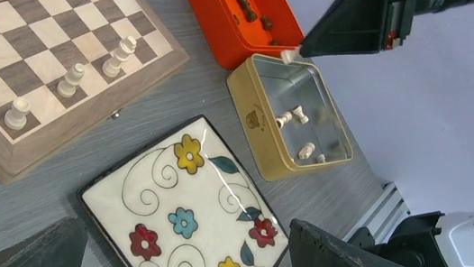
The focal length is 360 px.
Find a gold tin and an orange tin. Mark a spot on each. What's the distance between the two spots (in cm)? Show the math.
Gold tin: at (248, 108), depth: about 51.8 cm
Orange tin: at (209, 4), depth: about 53.2 cm
Offset across the image: about 16.9 cm
Depth offset = 53.2 - 51.8 = 1.4 cm
Distance = sqrt(offset across the image^2 + depth offset^2) = sqrt(16.9^2 + 1.4^2) = 17.0 cm
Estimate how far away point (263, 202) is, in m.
0.467
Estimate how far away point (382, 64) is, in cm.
70.5
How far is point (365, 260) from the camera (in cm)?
9.6
